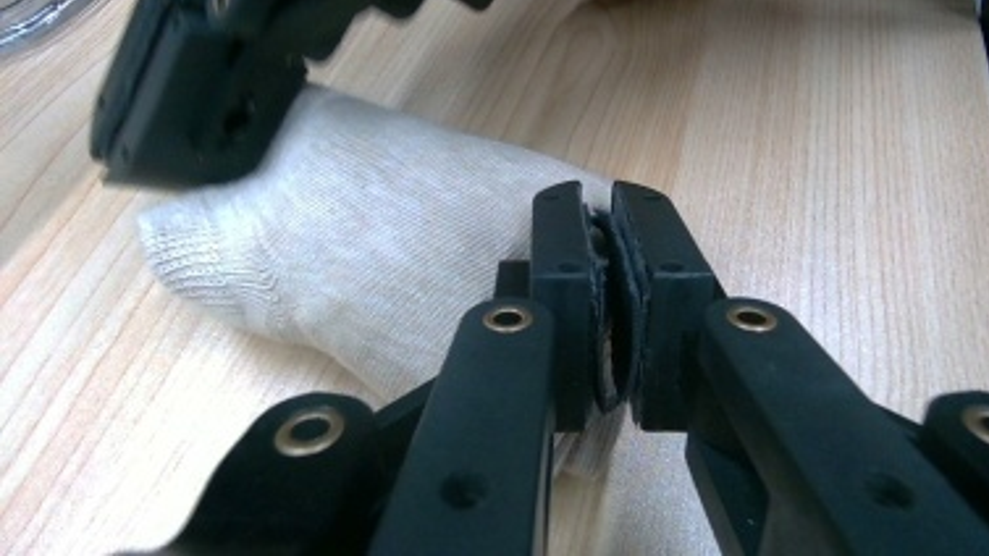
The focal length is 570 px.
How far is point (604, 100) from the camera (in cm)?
15.8
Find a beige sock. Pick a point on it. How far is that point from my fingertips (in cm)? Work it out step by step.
Where the fingertips would meet: at (607, 251), depth ~ 11.2 cm
Beige sock: at (342, 250), depth ~ 9.7 cm
Ahead = object depth - fingertip depth = 9.7 - 11.2 = -1.5 cm
Right of the fingertips ~ -4.6 cm
Down from the fingertips ~ 0.0 cm
Distance = sqrt(ahead**2 + right**2 + down**2) = sqrt((-1.5)**2 + (-4.6)**2 + 0.0**2) = 4.8 cm
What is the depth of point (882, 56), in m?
0.167
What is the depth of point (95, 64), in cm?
16.8
